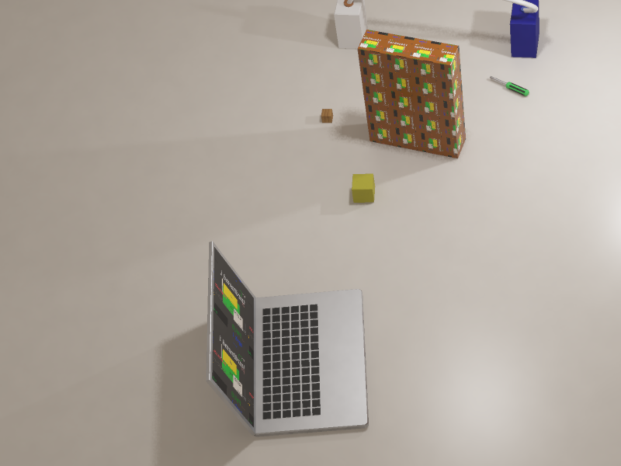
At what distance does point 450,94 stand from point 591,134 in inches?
13.92

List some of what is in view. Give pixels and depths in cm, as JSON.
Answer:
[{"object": "laptop", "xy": [286, 356], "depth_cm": 348.5}, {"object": "cube", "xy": [327, 115], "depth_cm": 386.3}]

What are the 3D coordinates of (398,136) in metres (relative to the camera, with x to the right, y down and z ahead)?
(0.187, -0.206, 3.782)

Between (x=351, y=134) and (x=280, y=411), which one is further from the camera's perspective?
(x=351, y=134)

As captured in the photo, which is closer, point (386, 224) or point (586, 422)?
point (586, 422)

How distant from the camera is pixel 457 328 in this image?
349.4cm

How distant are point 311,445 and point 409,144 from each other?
757mm

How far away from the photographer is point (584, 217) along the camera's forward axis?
3.631 meters

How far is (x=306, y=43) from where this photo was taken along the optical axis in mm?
4041

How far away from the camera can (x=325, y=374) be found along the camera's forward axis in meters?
3.448

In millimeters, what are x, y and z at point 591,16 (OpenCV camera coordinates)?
(631, -485, 3989)

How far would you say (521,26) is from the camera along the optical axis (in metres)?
3.858

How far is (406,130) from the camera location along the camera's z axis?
3.757m

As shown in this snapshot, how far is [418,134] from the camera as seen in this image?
3754 mm

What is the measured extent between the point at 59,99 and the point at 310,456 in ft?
3.733

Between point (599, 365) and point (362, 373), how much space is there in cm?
45.4

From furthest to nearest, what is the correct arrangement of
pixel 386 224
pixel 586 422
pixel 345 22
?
pixel 345 22 > pixel 386 224 > pixel 586 422

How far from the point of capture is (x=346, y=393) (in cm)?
341.5
